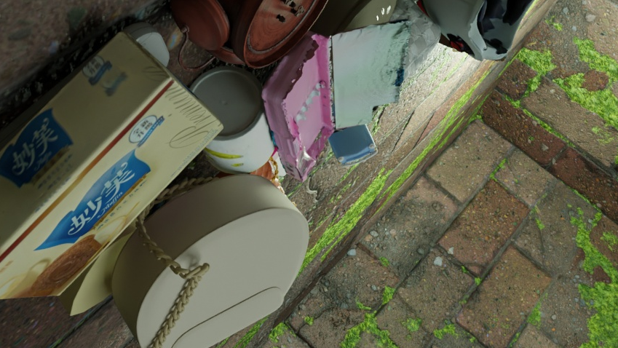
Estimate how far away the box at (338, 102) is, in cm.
70.0
